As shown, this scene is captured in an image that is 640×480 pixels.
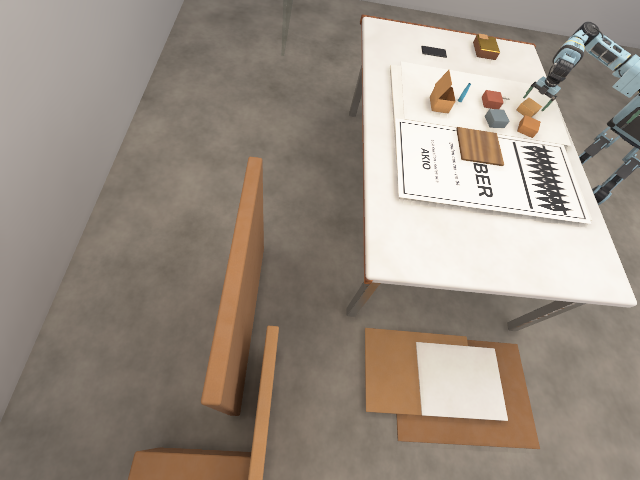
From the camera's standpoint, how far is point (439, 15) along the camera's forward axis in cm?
382.5

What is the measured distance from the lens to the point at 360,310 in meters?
2.106

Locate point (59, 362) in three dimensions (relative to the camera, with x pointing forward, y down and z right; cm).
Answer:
(176.5, 61.7, -131.1)

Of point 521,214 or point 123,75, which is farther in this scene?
point 123,75

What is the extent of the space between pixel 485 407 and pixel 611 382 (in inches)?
34.34

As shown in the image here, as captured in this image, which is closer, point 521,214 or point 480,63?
point 521,214

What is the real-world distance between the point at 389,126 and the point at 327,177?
0.803 metres

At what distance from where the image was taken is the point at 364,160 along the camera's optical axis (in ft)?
5.606

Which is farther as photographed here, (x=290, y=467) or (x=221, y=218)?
(x=221, y=218)

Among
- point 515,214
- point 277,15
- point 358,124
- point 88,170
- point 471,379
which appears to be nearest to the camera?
point 515,214

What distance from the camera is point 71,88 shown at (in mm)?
1860

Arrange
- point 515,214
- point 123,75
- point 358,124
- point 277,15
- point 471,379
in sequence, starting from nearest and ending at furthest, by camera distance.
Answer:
point 515,214 < point 471,379 < point 123,75 < point 358,124 < point 277,15

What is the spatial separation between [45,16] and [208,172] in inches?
43.60

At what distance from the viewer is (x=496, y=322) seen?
2.186 meters

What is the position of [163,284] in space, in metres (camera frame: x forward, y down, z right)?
(2.023, 0.257, -0.903)

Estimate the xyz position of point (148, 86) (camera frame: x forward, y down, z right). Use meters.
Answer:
(2.748, -1.203, -1.344)

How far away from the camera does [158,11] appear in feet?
9.222

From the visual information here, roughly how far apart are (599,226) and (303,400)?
1.699m

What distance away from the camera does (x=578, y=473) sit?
184.0 centimetres

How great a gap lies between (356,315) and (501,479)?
1.084 metres

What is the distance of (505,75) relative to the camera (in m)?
2.179

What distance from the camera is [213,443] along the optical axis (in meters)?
1.689

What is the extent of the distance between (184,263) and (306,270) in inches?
28.88
